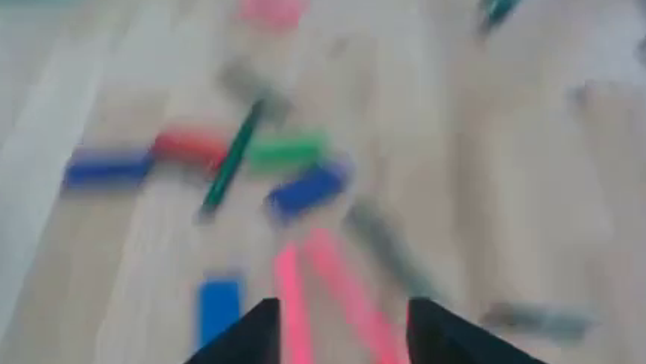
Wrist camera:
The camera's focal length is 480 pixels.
the pink pencils at (302, 357) from fingertips, gripper axes = left 1 cm, down 8 cm and forward 11 cm
